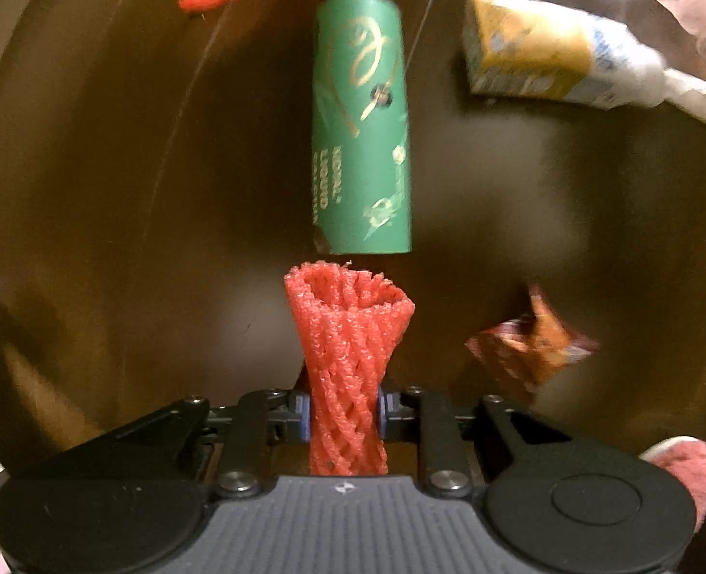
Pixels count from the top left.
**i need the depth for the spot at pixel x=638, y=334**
Estimated at 19.8 cm.

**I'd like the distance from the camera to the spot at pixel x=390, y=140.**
The depth is 16.6 cm.

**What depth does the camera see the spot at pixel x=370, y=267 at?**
Looks like 21.9 cm.

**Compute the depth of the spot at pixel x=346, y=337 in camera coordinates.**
Estimated at 10.9 cm.

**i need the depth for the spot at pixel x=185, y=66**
The camera is 21.6 cm from the spot at pixel x=185, y=66.

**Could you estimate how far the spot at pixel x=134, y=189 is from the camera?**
23.4 cm, roughly.

